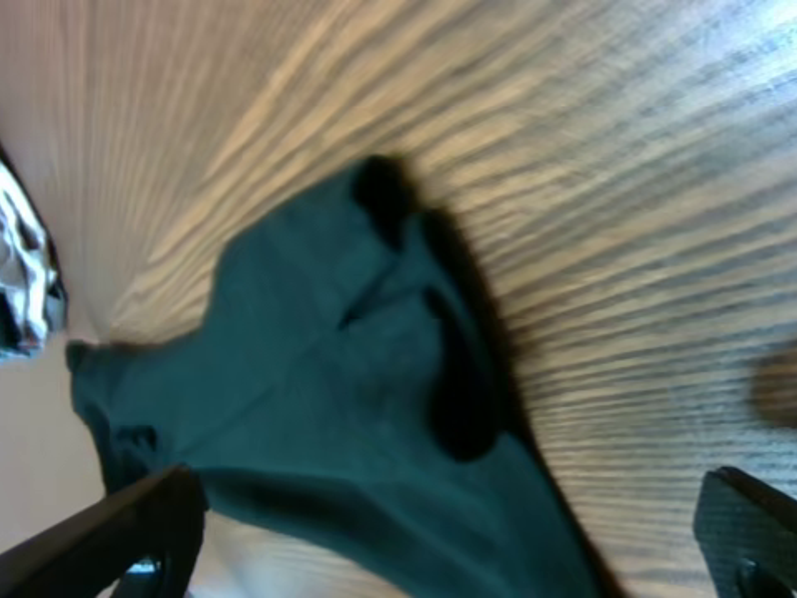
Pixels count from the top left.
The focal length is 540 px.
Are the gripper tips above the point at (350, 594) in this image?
yes
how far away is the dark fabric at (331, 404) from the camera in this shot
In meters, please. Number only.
0.203
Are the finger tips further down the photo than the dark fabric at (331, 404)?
yes
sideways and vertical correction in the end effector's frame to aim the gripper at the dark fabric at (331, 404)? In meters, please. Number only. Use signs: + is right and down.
[-0.045, 0.050]
